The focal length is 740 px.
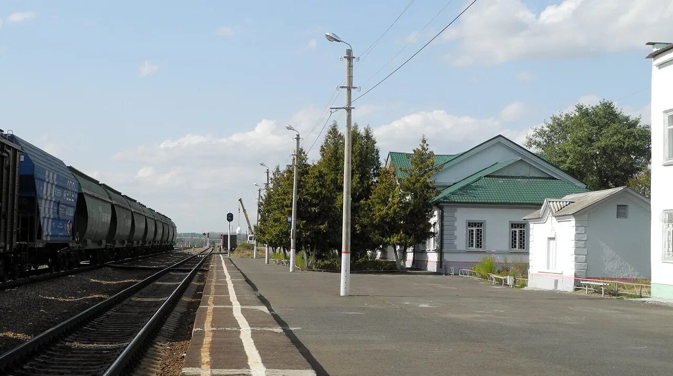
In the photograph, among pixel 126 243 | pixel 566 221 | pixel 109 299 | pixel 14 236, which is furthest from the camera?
pixel 126 243

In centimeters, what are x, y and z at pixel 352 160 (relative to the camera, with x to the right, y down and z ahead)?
(98, -168, 4519)

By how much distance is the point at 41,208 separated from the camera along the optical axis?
23.9 m

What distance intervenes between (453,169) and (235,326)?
122 feet

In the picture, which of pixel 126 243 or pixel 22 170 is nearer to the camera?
pixel 22 170

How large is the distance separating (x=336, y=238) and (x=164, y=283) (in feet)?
49.1

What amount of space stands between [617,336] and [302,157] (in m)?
34.6

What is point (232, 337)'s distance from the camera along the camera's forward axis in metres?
11.4

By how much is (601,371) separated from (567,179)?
38014 mm

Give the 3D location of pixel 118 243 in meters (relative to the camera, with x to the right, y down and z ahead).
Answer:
(-11.81, 2.97, 40.09)

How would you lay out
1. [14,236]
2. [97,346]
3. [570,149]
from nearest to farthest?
[97,346] → [14,236] → [570,149]

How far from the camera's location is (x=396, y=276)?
1428 inches

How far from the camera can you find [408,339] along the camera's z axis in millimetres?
11867

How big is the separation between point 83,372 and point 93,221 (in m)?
24.0

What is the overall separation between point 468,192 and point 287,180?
10.9 m

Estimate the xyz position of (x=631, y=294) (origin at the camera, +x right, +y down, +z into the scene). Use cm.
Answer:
(909, 327, 2288)

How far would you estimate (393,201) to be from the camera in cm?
3962

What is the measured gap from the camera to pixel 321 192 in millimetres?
41344

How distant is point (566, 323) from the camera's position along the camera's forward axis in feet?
48.9

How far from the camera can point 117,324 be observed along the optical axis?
48.6 ft

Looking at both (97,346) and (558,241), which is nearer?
(97,346)

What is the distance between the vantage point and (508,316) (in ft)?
53.0

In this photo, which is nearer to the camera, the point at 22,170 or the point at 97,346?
the point at 97,346
